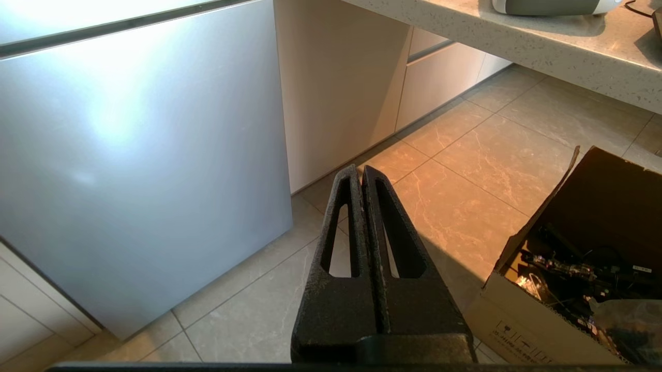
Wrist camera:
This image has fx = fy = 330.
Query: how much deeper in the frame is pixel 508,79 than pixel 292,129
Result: About 956 millimetres
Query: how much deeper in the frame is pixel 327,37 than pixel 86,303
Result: About 155 millimetres
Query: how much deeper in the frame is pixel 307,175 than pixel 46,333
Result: About 377 millimetres
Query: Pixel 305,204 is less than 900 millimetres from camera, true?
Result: No
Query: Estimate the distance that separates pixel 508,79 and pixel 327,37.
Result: About 1527 millimetres
